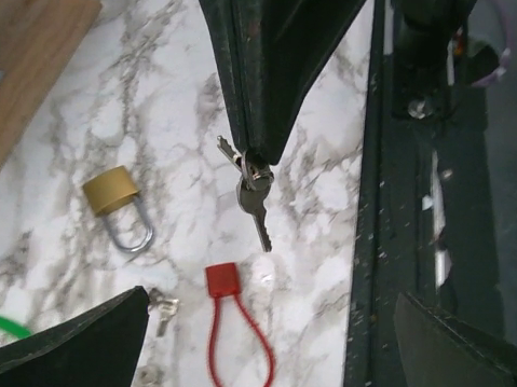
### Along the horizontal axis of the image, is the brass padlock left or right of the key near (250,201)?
left

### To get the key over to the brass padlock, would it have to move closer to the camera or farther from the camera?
farther

